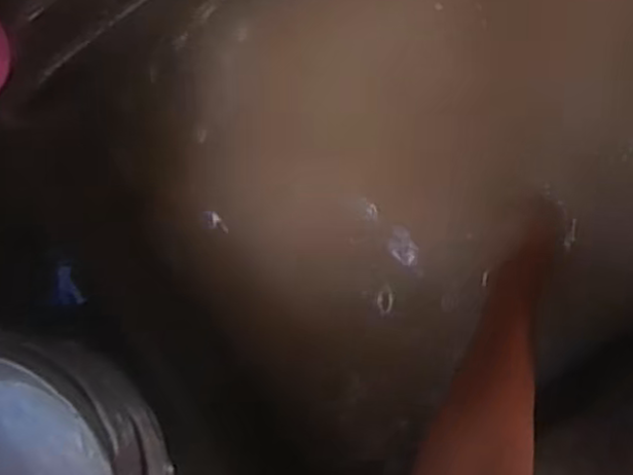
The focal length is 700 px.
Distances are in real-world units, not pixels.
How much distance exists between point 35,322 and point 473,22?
0.465m

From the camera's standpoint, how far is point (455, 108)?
0.611 metres

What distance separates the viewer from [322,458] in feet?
1.959

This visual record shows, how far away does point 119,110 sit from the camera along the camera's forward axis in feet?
2.153

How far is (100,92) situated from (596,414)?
478 mm

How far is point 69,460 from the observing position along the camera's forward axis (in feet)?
1.801

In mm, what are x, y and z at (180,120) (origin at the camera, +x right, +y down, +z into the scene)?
(-111, -103, 649)

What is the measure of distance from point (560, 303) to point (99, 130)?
432 mm

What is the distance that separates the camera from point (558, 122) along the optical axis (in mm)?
607

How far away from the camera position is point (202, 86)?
0.626 metres

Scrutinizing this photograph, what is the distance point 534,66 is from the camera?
0.605 meters

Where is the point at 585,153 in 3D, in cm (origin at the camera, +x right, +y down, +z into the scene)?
(24.8, -7.8, 60.5)

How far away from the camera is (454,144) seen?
0.612 m

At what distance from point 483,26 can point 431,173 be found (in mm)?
138

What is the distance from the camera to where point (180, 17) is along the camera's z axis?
62.0 centimetres

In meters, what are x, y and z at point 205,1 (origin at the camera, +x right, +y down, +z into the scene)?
(-0.087, -0.199, 0.618)
